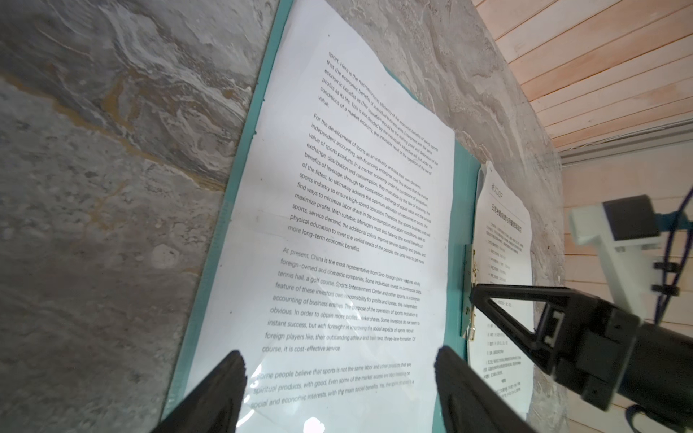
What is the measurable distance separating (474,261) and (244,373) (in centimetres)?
27.2

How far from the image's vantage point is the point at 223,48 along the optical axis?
12.7 cm

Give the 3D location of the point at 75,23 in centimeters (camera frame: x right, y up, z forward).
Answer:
(-10.3, 7.3, 9.4)

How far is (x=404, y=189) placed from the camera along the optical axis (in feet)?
0.70

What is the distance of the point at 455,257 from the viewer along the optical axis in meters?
0.26

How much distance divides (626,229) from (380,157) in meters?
0.19

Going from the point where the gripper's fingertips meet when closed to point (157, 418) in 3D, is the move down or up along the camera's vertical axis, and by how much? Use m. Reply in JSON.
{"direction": "down", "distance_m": 0.026}

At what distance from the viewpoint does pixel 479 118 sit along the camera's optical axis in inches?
13.07

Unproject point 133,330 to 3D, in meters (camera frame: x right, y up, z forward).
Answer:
(-0.085, -0.042, 0.099)

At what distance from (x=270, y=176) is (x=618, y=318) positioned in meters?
0.25

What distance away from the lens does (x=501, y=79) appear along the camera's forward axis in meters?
0.40

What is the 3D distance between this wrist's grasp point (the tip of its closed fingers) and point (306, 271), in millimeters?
63

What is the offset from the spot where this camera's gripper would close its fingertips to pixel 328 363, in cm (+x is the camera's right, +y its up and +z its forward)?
(-0.7, -3.4, 6.1)

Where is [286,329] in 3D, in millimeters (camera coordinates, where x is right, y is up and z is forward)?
(-31, -58, 140)

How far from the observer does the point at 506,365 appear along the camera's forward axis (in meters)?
0.33

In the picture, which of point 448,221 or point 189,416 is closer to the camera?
point 189,416

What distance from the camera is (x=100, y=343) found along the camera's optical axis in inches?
3.68

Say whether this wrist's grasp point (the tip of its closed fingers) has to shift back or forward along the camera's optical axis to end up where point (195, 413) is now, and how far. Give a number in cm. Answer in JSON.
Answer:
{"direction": "back", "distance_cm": 3.0}

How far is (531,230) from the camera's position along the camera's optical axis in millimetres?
455

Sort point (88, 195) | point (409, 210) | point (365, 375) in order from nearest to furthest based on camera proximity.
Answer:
point (88, 195) → point (365, 375) → point (409, 210)

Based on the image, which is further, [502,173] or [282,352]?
[502,173]

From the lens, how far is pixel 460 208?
277 mm

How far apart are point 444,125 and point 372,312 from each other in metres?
0.20

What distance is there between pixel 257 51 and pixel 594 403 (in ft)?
1.00

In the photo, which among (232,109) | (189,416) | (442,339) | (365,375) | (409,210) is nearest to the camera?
(189,416)

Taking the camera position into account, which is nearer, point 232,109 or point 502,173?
point 232,109

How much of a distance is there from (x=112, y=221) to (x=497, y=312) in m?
0.29
